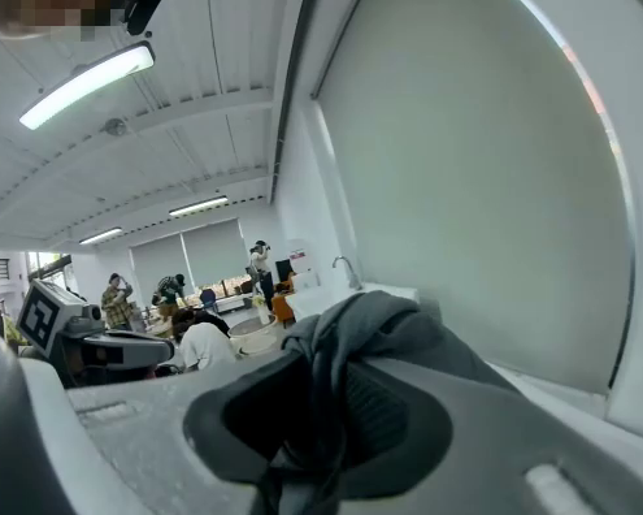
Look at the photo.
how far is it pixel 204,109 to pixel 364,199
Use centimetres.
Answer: around 184.1cm
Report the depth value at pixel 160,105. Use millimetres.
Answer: around 1361mm
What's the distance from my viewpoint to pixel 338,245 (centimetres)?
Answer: around 170.7cm
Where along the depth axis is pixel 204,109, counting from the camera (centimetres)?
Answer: around 152.0cm
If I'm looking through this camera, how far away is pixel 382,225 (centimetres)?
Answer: around 130.7cm
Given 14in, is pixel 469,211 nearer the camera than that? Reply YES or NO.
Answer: NO
